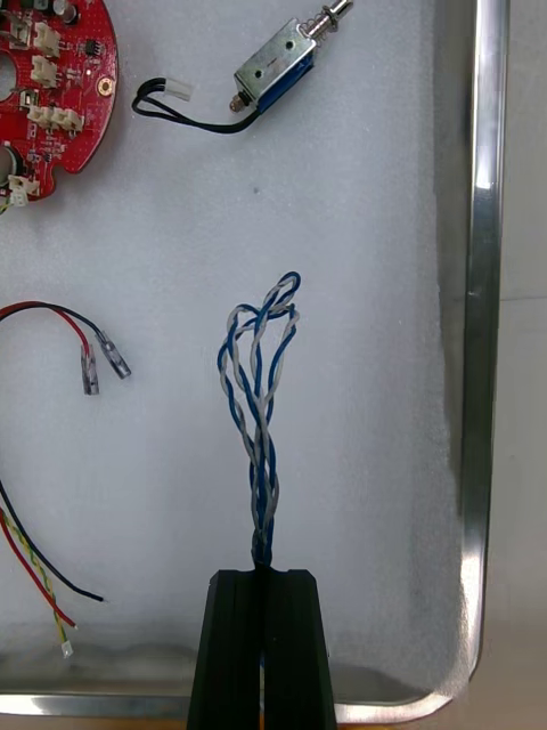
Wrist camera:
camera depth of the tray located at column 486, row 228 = 0.169 metres
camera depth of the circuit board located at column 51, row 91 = 0.173 metres
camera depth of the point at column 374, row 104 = 0.178 metres
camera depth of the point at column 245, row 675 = 0.077 metres
